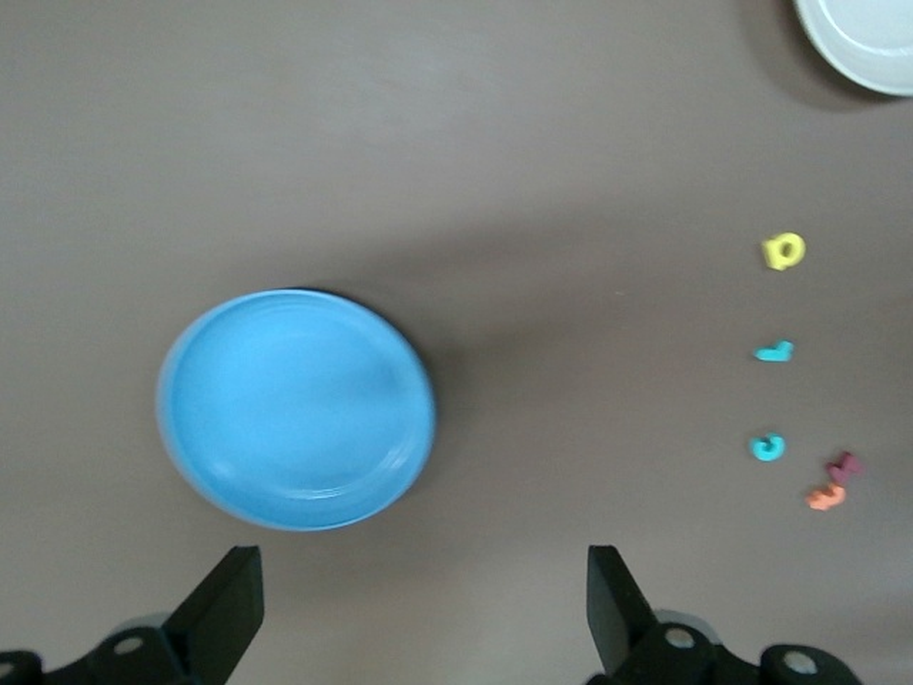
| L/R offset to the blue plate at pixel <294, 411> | 12.0 centimeters to the left |
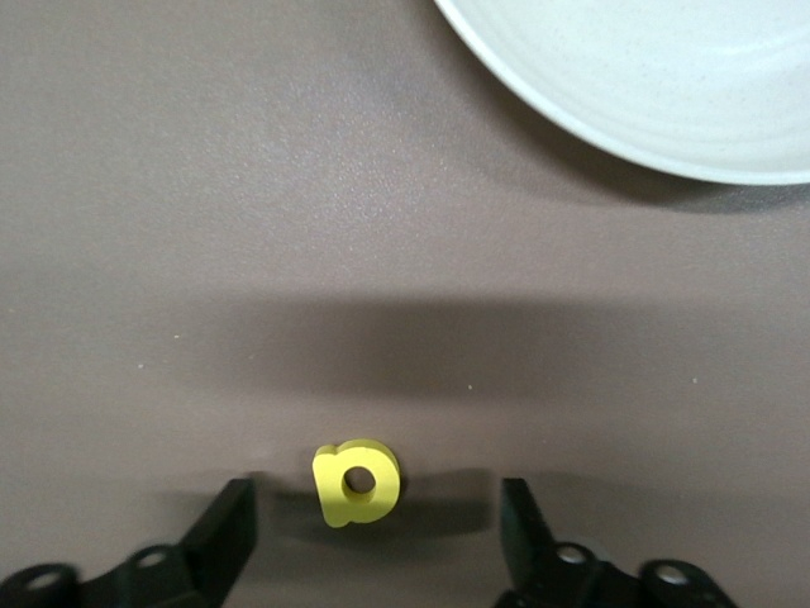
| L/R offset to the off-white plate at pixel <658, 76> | 8.1 centimeters to the right |
